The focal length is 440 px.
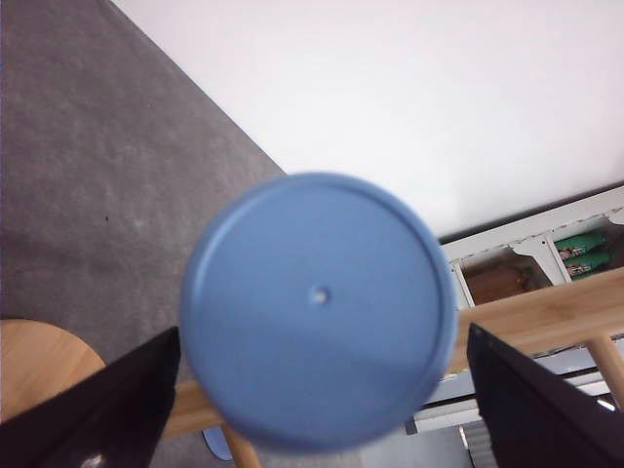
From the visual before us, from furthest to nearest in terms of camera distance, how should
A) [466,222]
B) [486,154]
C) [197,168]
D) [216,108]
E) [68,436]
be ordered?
[466,222], [486,154], [216,108], [197,168], [68,436]

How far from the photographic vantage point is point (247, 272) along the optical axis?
10.7 cm

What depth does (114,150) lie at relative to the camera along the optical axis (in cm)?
43.7

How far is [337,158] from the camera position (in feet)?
3.06

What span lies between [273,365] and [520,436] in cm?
5.6

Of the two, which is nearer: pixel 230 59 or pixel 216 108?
pixel 230 59

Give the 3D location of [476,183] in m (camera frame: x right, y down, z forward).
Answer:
(0.404, -0.133, 1.183)

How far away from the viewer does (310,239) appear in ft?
0.36

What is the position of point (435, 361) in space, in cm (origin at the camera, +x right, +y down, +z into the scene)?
(2.6, 3.0, 10.4)

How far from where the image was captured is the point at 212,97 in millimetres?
696

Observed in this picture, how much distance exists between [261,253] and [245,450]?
148mm

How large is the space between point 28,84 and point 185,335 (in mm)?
364

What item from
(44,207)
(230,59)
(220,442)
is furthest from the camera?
(230,59)

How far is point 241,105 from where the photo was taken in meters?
0.73

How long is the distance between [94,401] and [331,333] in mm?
50

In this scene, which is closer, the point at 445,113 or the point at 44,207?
the point at 44,207

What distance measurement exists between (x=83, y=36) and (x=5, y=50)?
114 mm

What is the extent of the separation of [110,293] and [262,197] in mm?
309

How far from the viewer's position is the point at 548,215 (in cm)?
146.0

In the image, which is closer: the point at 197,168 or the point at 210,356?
the point at 210,356

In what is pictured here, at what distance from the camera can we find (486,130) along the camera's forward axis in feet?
3.11

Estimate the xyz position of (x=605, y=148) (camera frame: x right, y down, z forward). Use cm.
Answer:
(72.6, -21.9, 115.1)

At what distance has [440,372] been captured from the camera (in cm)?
10.4
